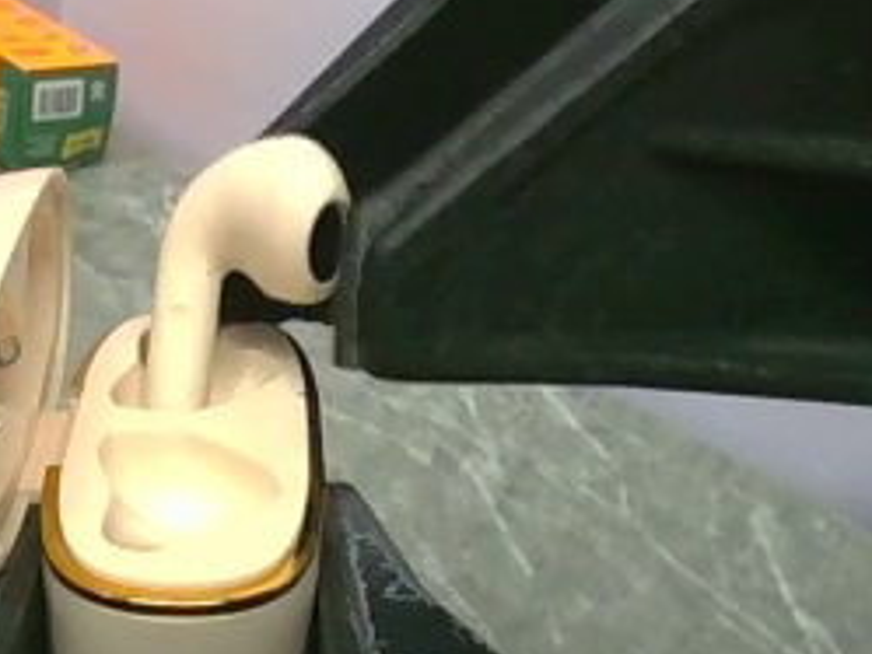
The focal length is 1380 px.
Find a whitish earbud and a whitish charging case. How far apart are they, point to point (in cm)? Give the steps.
Whitish earbud: pixel (267, 211), depth ≈ 12.1 cm
Whitish charging case: pixel (180, 512), depth ≈ 11.3 cm
Offset across the image ≈ 2.7 cm
Depth offset = 12.1 - 11.3 = 0.8 cm
Distance = sqrt(offset across the image^2 + depth offset^2) = sqrt(2.7^2 + 0.8^2) = 2.8 cm
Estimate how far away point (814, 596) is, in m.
0.629
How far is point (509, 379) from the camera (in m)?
0.126
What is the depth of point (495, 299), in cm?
12.3
